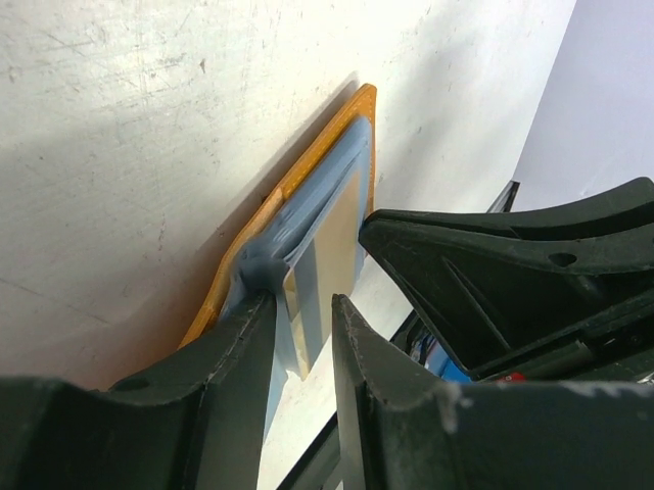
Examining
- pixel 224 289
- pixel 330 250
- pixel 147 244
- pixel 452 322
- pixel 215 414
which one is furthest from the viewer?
pixel 452 322

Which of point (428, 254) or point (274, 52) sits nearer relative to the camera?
point (274, 52)

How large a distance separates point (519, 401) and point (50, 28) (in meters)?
0.087

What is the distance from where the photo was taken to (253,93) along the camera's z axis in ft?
0.399

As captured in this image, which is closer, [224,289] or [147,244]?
[147,244]

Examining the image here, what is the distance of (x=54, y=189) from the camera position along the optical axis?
8.4 centimetres

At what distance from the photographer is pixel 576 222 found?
185mm

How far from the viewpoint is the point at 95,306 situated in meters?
0.103

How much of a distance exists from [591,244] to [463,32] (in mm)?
141

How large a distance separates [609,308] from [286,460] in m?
0.210

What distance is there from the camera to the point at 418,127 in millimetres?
245

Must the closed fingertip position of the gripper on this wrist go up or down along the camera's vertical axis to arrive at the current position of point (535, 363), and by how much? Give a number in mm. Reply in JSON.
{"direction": "down", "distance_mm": 30}

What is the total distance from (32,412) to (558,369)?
7.55 inches

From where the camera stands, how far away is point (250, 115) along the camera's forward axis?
4.89 inches

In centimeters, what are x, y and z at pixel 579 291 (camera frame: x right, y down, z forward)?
(9.6, 1.8, 17.0)

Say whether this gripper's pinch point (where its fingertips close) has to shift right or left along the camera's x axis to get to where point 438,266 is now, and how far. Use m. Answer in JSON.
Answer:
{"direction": "right", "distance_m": 0.057}

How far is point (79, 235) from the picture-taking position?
0.092 m

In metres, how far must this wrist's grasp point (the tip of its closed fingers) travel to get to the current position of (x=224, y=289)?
0.027

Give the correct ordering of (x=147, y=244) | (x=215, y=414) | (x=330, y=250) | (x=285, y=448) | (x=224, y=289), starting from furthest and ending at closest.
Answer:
(x=285, y=448) → (x=330, y=250) → (x=224, y=289) → (x=147, y=244) → (x=215, y=414)

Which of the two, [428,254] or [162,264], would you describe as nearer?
[162,264]

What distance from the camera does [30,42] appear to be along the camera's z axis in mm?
71

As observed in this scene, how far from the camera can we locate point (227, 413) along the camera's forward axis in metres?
0.077

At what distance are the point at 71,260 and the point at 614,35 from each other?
67.6 centimetres

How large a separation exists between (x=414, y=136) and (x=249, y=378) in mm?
182

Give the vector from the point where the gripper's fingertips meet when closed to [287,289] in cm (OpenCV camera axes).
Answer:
(-0.4, -0.4, -0.3)

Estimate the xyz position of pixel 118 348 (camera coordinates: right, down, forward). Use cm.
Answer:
(-5.5, 2.7, 11.5)

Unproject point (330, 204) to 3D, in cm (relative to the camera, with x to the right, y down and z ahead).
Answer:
(0.1, -1.5, 16.3)
